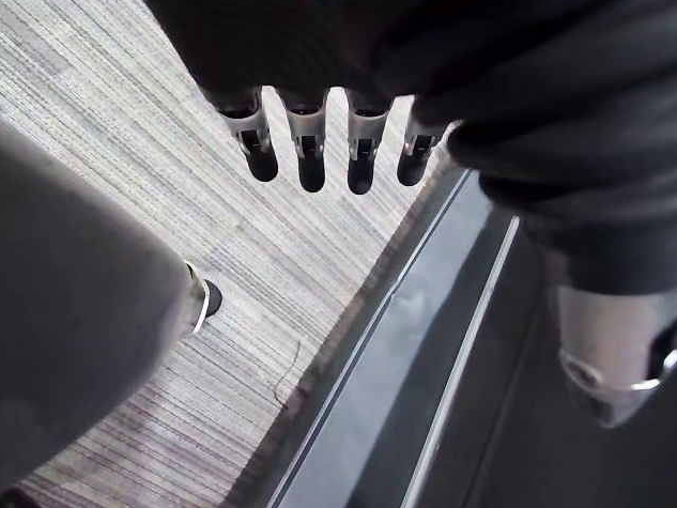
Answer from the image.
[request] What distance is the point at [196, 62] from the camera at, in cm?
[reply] 7.9 cm
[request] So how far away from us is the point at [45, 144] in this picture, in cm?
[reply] 45.7 cm
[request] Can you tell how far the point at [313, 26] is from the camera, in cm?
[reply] 6.4 cm
